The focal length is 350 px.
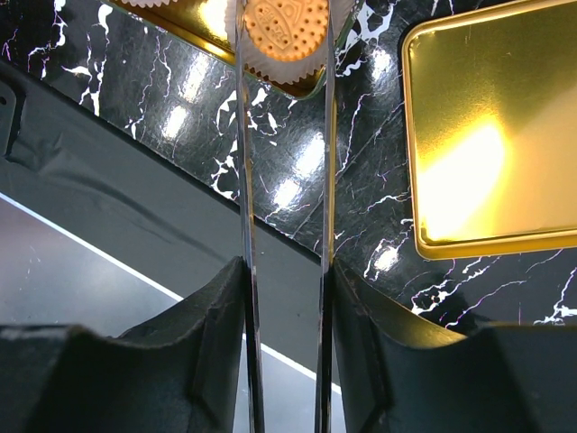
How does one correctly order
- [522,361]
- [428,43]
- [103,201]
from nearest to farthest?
[522,361]
[428,43]
[103,201]

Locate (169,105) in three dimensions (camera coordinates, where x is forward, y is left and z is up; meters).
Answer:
(0.274, 0.095, 0.090)

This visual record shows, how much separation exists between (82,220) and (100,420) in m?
0.340

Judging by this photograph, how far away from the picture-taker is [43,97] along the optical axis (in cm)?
28.4

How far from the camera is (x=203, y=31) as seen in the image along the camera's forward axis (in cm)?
21.5

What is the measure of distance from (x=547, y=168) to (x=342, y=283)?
23.1 cm

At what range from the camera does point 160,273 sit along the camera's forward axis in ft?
1.147

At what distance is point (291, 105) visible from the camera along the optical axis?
10.26 inches

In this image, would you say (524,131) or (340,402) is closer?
(524,131)

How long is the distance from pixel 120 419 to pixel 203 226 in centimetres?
27.7

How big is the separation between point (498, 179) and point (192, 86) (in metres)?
0.241

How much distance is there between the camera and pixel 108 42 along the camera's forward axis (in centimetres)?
25.8

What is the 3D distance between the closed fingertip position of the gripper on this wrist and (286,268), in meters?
0.178

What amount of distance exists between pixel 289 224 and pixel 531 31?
21.4 centimetres

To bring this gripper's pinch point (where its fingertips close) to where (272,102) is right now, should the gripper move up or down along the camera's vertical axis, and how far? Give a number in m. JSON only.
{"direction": "up", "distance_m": 0.107}

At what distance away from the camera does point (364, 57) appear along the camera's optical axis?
23.9cm

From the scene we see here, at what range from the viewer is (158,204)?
0.314 metres

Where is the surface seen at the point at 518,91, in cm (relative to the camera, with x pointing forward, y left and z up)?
(23.5, -15.3, 8.7)

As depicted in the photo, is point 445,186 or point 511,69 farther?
point 445,186

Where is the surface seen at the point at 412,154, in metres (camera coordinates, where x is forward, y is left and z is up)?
(0.263, -0.090, 0.049)

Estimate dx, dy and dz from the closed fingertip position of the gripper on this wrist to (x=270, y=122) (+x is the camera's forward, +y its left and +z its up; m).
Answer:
(0.120, 0.014, 0.094)

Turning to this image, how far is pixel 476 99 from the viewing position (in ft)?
0.790

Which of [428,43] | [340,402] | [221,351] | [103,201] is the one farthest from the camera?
[340,402]

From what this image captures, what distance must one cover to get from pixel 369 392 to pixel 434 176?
22.7 centimetres

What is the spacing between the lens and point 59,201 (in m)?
0.327

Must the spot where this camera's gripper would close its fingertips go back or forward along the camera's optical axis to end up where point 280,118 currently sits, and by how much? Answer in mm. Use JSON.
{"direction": "forward", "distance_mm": 118}

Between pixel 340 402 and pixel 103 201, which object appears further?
pixel 340 402
